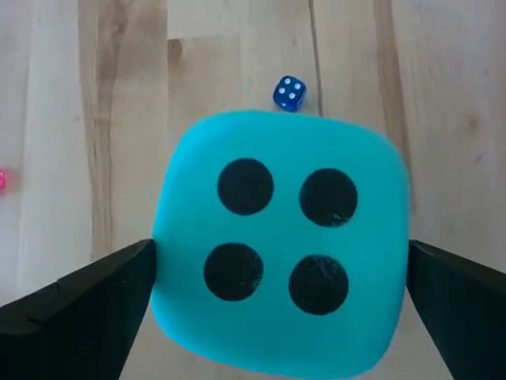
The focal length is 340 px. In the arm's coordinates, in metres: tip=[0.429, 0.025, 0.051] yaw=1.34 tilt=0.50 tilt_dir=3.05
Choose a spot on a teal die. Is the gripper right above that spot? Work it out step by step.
Teal die: at (277, 243)
Going straight down, the gripper lands at: (281, 252)
Error right in the picture ≈ -0.001 m
Error up in the picture ≈ 0.003 m
Picture right, in the arm's axes = (cos(yaw), sin(yaw)) = (cos(1.34), sin(1.34)) = (0.229, 0.973)
Picture up, in the arm's axes = (-sin(yaw), cos(yaw)) = (-0.973, 0.229)
Move = error right * picture right + error up * picture up = -0.001 * (0.229, 0.973) + 0.003 * (-0.973, 0.229) = (-0.003, 0.000) m
Goal = tip + move = (0.429, 0.025) + (-0.003, 0.000) = (0.426, 0.025) m
Distance to move = sqrt((-0.003)^2 + 0.000^2) = 0.003 m
Lined up (within 0.02 m)? 0.003 < 0.02, so yes
